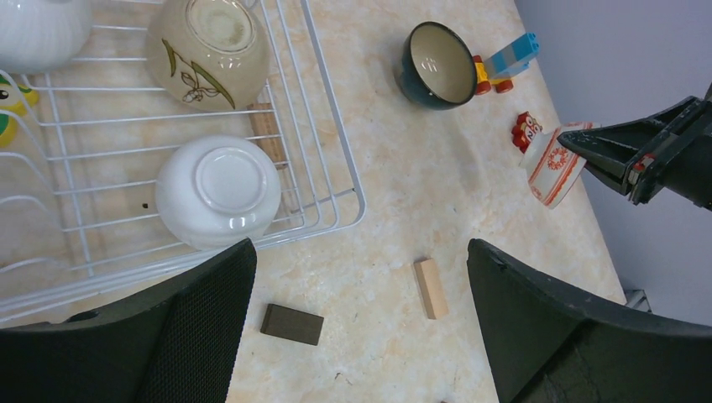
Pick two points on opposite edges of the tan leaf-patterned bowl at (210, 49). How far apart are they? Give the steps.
Actual span ≈ 10.9 cm
Opposite edges: (147, 55), (269, 55)
Apparent span = 269 - 147 = 122 px
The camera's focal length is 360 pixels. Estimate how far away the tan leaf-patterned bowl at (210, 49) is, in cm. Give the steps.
Distance from the camera = focal length * actual span / apparent span = 360 * 10.9 / 122 = 32.2 cm
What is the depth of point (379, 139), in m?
0.50
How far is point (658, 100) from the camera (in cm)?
65.7
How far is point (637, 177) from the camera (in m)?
0.34
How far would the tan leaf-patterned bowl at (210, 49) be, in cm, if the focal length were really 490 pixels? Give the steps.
Distance from the camera = focal length * actual span / apparent span = 490 * 10.9 / 122 = 43.8 cm
